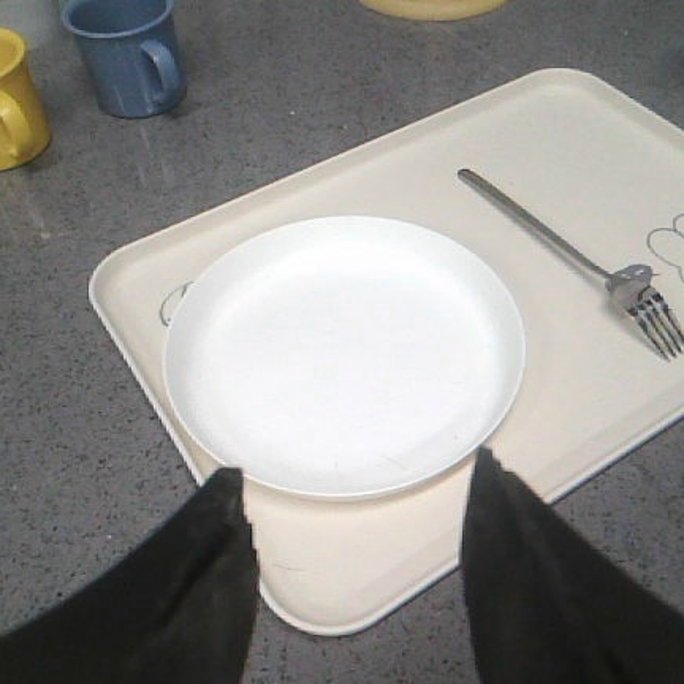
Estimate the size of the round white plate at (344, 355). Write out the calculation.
True span ≈ 18.0 cm
Edge pixels: (165, 357), (523, 357)
Span in the image = 523 - 165 = 358 px
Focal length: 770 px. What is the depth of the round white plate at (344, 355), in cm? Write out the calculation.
Depth = focal length * true span / span in the image = 770 * 18.0 / 358 = 38.7 cm
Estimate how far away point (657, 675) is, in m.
0.068
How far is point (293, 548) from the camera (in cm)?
34.3
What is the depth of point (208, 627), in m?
0.091
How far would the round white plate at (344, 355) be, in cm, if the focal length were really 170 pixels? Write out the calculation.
Depth = focal length * true span / span in the image = 170 * 18.0 / 358 = 8.5 cm
